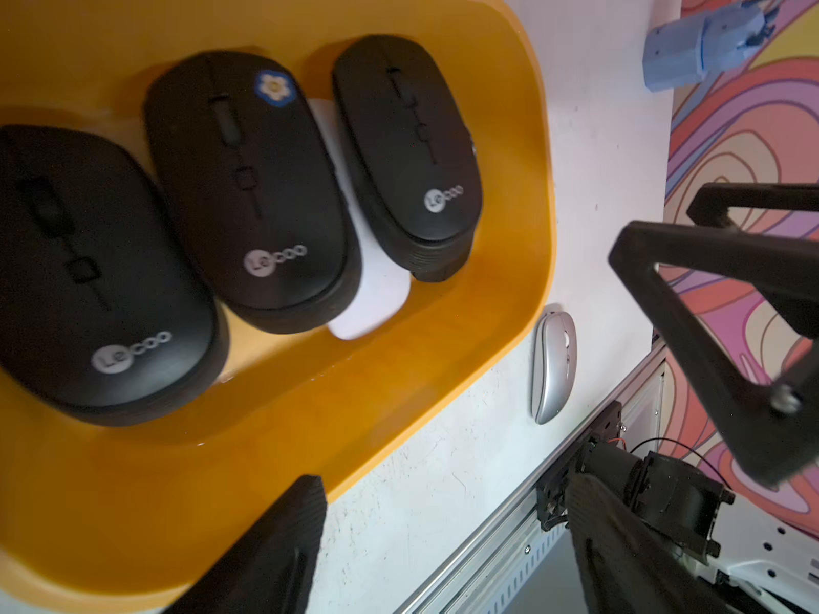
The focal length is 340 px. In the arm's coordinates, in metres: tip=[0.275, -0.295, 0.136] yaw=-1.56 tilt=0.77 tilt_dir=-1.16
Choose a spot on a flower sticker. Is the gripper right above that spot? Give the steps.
Flower sticker: pixel (275, 87)
Spot straight below the gripper: (294, 369)
Gap right in the image ≈ -0.011 m
Gap up in the image ≈ 0.115 m
Image right, in the arm's axes = (cos(yaw), sin(yaw)) = (cos(-1.56), sin(-1.56)) = (0.011, -1.000)
Image up, in the arm's axes = (-sin(yaw), cos(yaw)) = (1.000, 0.011)
Move = gap right × image right + gap up × image up = -0.011 × (0.011, -1.000) + 0.115 × (1.000, 0.011) = (0.115, 0.012) m
Goal = tip + move = (0.275, -0.295) + (0.115, 0.012) = (0.390, -0.283) m
Distance to move = √(0.115² + 0.012²) = 0.116 m
Lined up (within 0.02 m)? 0.116 ≥ 0.02, so no
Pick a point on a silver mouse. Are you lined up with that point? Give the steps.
Silver mouse: pixel (552, 360)
Spot straight below the gripper: (294, 369)
Gap right in the image ≈ 0.225 m
Gap up in the image ≈ -0.045 m (measured in the arm's xy plane; from this camera angle, the point appears above the landing spot)
Image right, in the arm's axes = (cos(yaw), sin(yaw)) = (cos(-1.56), sin(-1.56)) = (0.011, -1.000)
Image up, in the arm's axes = (-sin(yaw), cos(yaw)) = (1.000, 0.011)
Move = gap right × image right + gap up × image up = 0.225 × (0.011, -1.000) + (-0.045) × (1.000, 0.011) = (-0.043, -0.225) m
Goal = tip + move = (0.275, -0.295) + (-0.043, -0.225) = (0.232, -0.520) m
Distance to move = √((-0.043)² + (-0.225)²) = 0.229 m
Lined up (within 0.02 m)? 0.229 ≥ 0.02, so no
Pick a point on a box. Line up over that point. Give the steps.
Box: pixel (280, 425)
Spot straight below the gripper: (294, 369)
Gap right in the image ≈ -0.012 m
Gap up in the image ≈ -0.020 m
Image right, in the arm's axes = (cos(yaw), sin(yaw)) = (cos(-1.56), sin(-1.56)) = (0.011, -1.000)
Image up, in the arm's axes = (-sin(yaw), cos(yaw)) = (1.000, 0.011)
Move = gap right × image right + gap up × image up = -0.012 × (0.011, -1.000) + (-0.020) × (1.000, 0.011) = (-0.020, 0.012) m
Goal = tip + move = (0.275, -0.295) + (-0.020, 0.012) = (0.255, -0.283) m
Distance to move = √((-0.020)² + 0.012²) = 0.023 m
Lined up to begin with (within 0.02 m)? 0.023 ≥ 0.02, so no
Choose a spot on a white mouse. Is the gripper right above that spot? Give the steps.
White mouse: pixel (375, 298)
Spot straight below the gripper: (294, 369)
Gap right in the image ≈ 0.037 m
Gap up in the image ≈ 0.035 m
Image right, in the arm's axes = (cos(yaw), sin(yaw)) = (cos(-1.56), sin(-1.56)) = (0.011, -1.000)
Image up, in the arm's axes = (-sin(yaw), cos(yaw)) = (1.000, 0.011)
Move = gap right × image right + gap up × image up = 0.037 × (0.011, -1.000) + 0.035 × (1.000, 0.011) = (0.035, -0.037) m
Goal = tip + move = (0.275, -0.295) + (0.035, -0.037) = (0.310, -0.332) m
Distance to move = √(0.035² + (-0.037)²) = 0.051 m
Lined up (within 0.02 m)? 0.051 ≥ 0.02, so no
